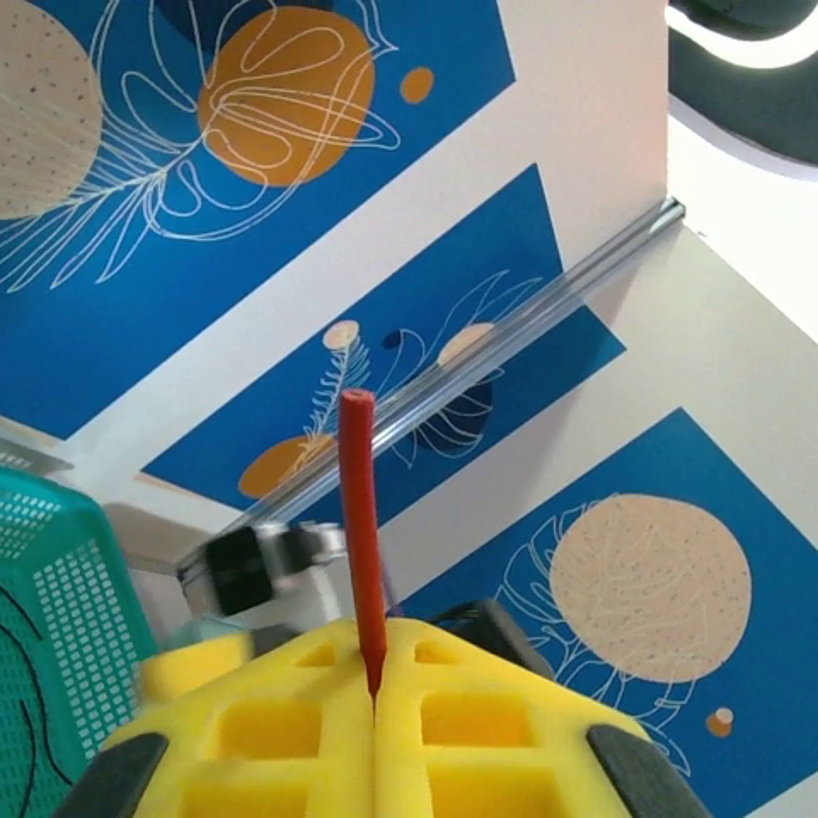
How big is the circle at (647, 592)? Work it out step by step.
Real size ≈ 23.0 cm
Edges: (591, 649), (719, 521)
Size in the image = √((719 − 591)² + (649 − 521)²) = 181 px
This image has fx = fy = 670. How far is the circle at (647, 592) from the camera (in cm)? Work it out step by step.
Depth = focal length × real size / size in the image = 670 × 23.0 / 181 = 85.1 cm
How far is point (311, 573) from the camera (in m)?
0.339
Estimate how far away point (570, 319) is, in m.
1.013
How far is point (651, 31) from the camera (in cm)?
71.6
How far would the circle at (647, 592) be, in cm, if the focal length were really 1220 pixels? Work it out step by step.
Depth = focal length × real size / size in the image = 1220 × 23.0 / 181 = 155.0 cm
